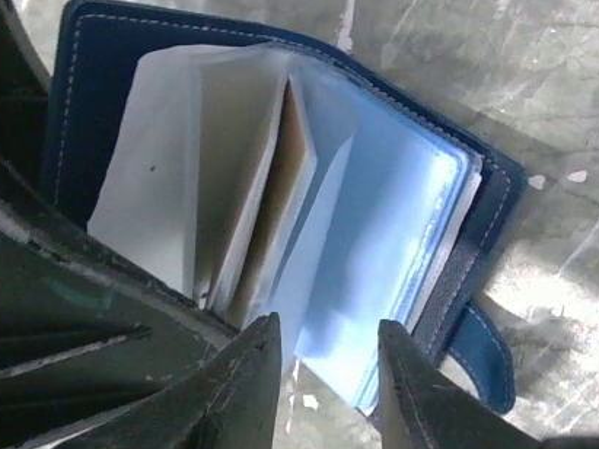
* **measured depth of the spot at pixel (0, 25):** 19 cm
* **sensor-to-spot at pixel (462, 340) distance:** 18 cm
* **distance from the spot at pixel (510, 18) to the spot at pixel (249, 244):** 9 cm
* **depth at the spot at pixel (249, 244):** 18 cm
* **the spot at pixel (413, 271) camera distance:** 18 cm
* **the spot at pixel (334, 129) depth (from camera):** 18 cm
